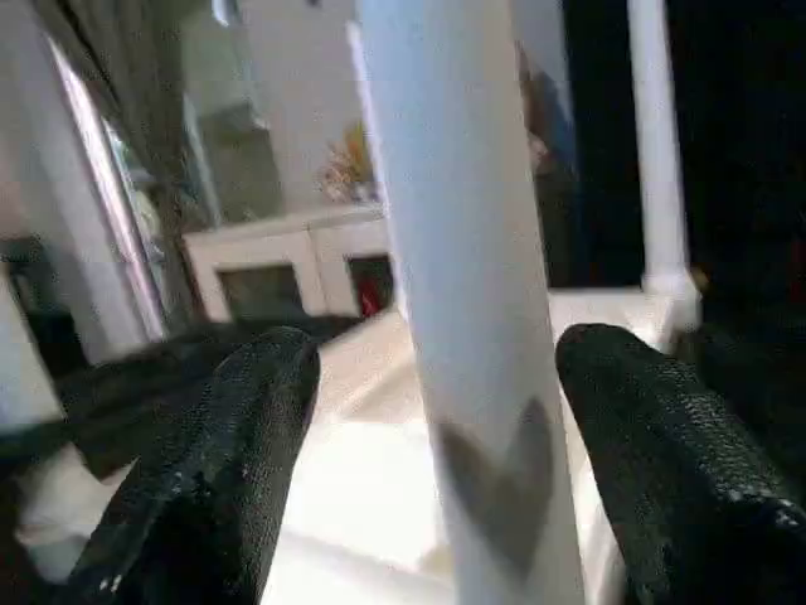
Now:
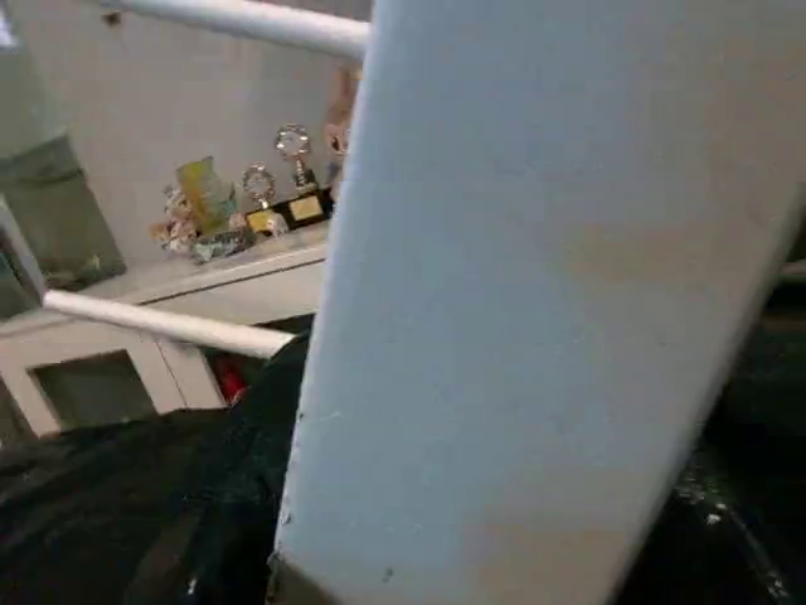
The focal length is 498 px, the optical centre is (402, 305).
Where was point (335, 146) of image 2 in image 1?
hidden
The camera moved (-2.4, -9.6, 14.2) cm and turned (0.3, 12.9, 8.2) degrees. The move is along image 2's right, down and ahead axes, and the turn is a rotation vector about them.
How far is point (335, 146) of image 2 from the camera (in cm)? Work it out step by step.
Match in image 1: hidden, so can't triangulate
Depth by eye ≈ 73.0 cm
